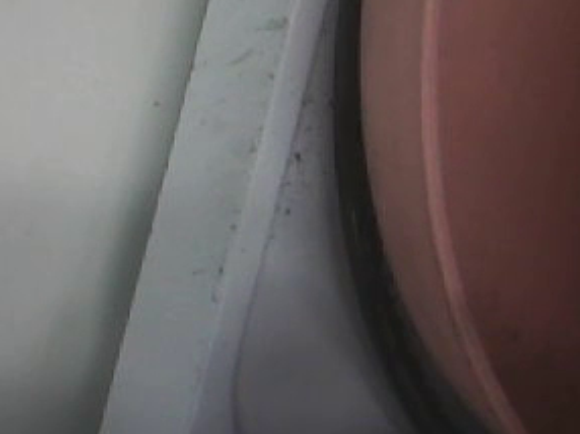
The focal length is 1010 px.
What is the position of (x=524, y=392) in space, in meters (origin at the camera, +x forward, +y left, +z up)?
(0.205, -0.046, -0.034)

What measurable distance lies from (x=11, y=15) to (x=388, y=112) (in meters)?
0.083

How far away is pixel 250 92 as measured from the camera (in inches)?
7.25

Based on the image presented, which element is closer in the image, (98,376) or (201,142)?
(201,142)

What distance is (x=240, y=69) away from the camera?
18.8 cm

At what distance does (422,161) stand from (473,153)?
48 millimetres

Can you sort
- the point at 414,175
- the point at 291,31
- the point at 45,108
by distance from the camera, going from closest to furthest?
the point at 414,175 → the point at 291,31 → the point at 45,108

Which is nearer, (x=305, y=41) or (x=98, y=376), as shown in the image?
(x=305, y=41)

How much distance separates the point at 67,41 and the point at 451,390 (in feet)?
0.347

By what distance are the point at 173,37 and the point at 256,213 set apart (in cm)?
5.8

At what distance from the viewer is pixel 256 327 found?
0.192 metres

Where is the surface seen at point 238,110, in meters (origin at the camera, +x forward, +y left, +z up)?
(0.186, 0.010, 0.020)

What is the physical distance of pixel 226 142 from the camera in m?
0.188

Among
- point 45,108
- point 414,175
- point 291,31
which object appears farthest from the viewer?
point 45,108

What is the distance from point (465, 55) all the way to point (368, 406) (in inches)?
2.87

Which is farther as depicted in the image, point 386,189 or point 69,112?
point 69,112

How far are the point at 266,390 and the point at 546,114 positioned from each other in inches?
3.19

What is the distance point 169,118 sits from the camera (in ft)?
0.738

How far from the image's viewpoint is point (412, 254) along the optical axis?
16.8 centimetres

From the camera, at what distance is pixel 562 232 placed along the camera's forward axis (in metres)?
0.221

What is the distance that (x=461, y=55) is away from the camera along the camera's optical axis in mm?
195

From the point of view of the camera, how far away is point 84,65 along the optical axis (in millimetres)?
211

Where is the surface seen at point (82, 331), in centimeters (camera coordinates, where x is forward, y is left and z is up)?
(22.6, 4.6, -2.5)
